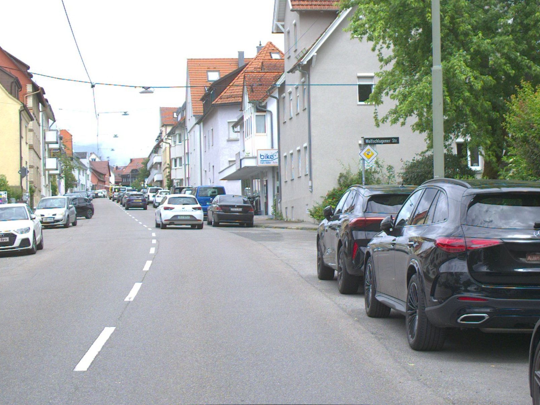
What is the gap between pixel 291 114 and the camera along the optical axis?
5937 cm

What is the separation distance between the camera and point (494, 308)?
9765 millimetres

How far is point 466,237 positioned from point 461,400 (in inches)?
87.8

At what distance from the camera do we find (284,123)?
65.8m

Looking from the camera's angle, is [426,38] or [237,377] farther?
[426,38]

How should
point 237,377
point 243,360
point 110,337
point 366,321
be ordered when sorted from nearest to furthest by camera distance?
1. point 237,377
2. point 243,360
3. point 110,337
4. point 366,321

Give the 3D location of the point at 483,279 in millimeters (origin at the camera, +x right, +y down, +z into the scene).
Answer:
(1860, 665, 10079)

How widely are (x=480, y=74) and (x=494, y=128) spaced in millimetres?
2492

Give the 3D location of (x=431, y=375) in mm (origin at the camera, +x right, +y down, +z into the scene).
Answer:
(1321, 1400, 9444)

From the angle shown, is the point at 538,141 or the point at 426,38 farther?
the point at 426,38

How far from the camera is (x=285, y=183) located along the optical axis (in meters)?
65.7

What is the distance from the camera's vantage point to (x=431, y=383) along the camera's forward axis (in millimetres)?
8965

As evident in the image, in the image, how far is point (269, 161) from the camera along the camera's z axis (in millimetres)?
64796

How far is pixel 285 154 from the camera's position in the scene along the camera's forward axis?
64907mm

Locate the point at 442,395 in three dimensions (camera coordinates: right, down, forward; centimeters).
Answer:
(126, 140, 844)

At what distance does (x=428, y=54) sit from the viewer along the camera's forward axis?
3799cm

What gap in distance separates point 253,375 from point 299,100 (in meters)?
48.2

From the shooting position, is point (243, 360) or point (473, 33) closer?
point (243, 360)

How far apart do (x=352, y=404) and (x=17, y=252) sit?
948 inches

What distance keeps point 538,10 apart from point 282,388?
27575 millimetres

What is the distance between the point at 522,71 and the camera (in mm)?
33434

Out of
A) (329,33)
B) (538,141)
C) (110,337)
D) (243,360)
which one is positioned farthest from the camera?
(329,33)

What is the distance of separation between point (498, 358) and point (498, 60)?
2470 centimetres
